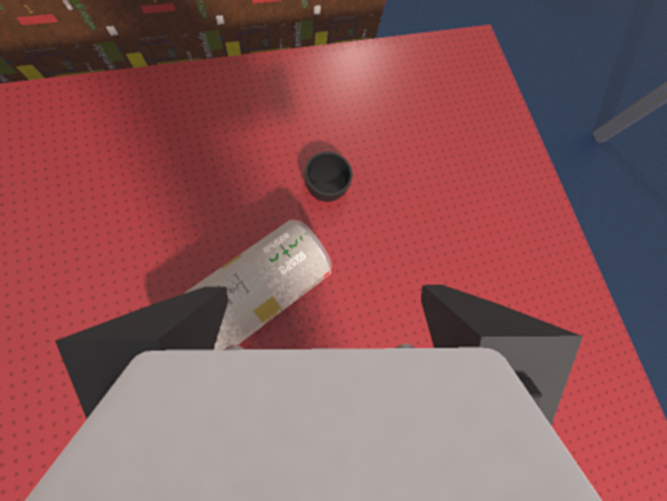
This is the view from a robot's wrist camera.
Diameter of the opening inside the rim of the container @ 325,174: 3.8 cm
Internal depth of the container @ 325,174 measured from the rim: 1.7 cm
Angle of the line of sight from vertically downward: 16°
